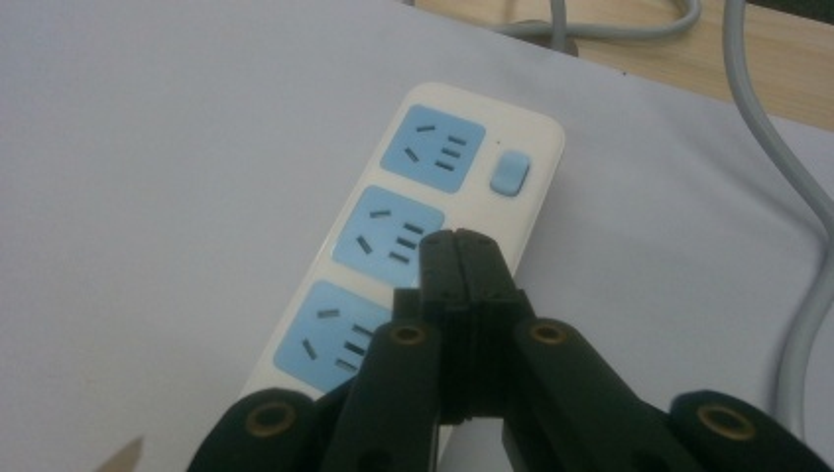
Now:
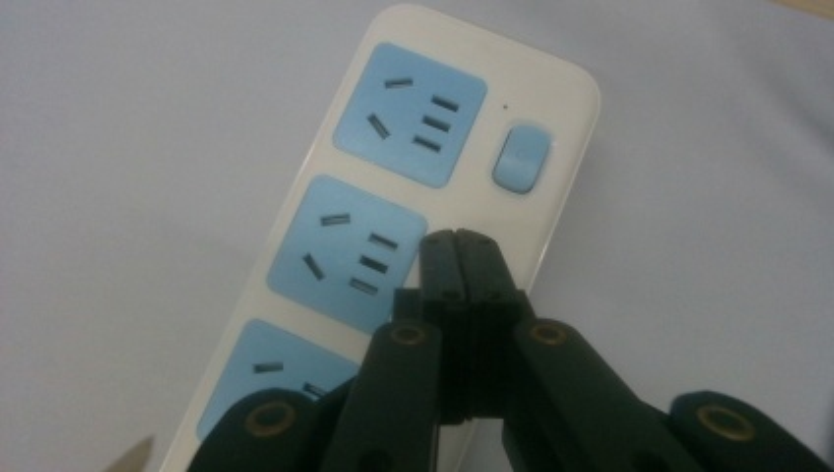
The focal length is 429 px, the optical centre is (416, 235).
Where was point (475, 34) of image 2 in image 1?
[477, 98]
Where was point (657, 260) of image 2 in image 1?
[622, 260]
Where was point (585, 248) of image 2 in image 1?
[565, 252]
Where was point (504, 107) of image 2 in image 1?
[497, 142]
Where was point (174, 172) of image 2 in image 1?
[258, 197]
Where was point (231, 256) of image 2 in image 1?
[295, 257]
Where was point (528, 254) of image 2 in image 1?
[516, 236]
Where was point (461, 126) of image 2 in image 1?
[468, 154]
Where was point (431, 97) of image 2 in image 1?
[448, 137]
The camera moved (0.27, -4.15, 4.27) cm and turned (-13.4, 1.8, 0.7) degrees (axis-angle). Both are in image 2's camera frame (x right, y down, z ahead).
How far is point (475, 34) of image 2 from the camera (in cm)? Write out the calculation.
Match in image 1: (477, 98)
Lens distortion: small
Without the rotation = (477, 98) rotated by (13.4, -1.8, -0.7) degrees = (467, -24)
Disparity in y = -24 - 34 = -58 px
Pixels from centre = -24 - 235 = -259 px
Depth = (focal length * move down - pixels from centre * move ahead) / disparity = (429 * (-4.15) - (-259) * 4.27) / (-58) = (-1780.35 - (-1105.93)) / (-58) = -674.42 / (-58) = 11.6 cm
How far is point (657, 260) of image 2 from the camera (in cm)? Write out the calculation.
Match in image 1: (622, 260)
Lens distortion: small
Without the rotation = (622, 260) rotated by (13.4, -1.8, -0.7) degrees = (608, 157)
Disparity in y = 157 - 260 = -103 px
Pixels from centre = 157 - 235 = -78 px
Depth = (focal length * move down - pixels from centre * move ahead) / disparity = (429 * (-4.15) - (-78) * 4.27) / (-103) = (-1780.35 - (-333.06)) / (-103) = -1447.29 / (-103) = 14.1 cm
